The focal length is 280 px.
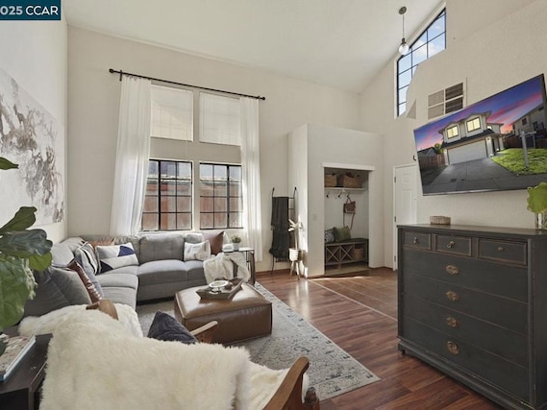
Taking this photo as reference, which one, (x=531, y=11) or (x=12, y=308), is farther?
(x=531, y=11)

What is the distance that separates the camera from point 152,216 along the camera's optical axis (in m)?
4.96

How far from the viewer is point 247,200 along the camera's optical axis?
5359mm

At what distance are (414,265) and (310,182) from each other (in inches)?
123

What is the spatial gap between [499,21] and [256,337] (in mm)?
3607

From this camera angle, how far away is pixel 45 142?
11.0ft

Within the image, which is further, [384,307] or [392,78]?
[392,78]

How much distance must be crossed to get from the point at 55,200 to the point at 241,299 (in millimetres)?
2828

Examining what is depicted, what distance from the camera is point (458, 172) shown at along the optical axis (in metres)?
2.38

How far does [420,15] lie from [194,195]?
523 centimetres

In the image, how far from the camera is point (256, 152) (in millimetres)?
5417

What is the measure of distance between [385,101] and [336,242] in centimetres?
326

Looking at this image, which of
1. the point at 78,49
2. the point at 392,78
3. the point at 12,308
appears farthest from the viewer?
the point at 392,78

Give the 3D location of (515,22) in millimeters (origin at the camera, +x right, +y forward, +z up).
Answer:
(1970, 2151, 1483)

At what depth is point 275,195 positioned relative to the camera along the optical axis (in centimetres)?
573

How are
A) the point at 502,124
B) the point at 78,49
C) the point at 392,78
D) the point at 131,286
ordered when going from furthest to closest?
the point at 392,78 → the point at 78,49 → the point at 131,286 → the point at 502,124

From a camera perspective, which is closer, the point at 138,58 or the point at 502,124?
the point at 502,124

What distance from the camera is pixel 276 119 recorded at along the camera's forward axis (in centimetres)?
576

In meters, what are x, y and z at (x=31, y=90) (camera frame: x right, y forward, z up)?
(-2.47, 2.95, 1.17)

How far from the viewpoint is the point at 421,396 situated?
1.89 m

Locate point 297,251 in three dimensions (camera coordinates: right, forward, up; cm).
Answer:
(47, 523, -88)

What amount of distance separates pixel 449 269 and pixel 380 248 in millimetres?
3982

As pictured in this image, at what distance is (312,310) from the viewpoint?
138 inches
